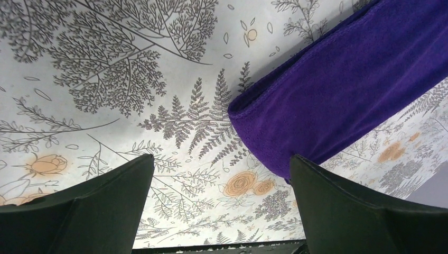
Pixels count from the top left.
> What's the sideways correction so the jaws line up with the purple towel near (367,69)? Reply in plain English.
The lateral shift required before the jaws line up with the purple towel near (367,69) is 0.137 meters to the right.
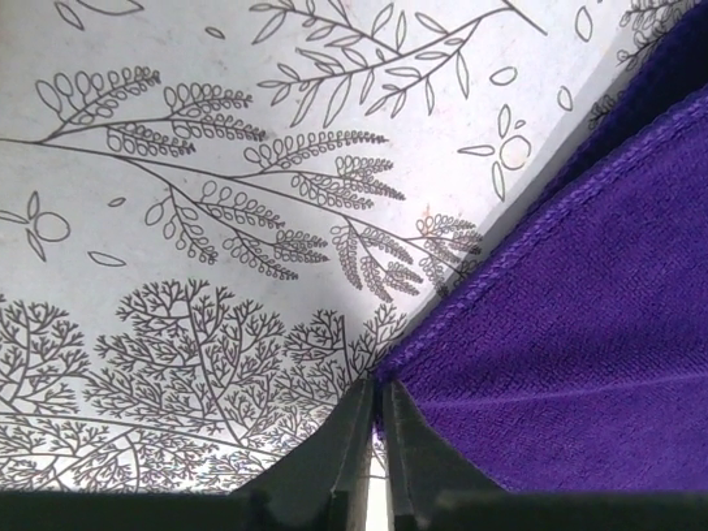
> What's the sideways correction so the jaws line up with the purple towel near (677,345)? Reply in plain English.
The lateral shift required before the jaws line up with the purple towel near (677,345) is 0.096 meters to the right.
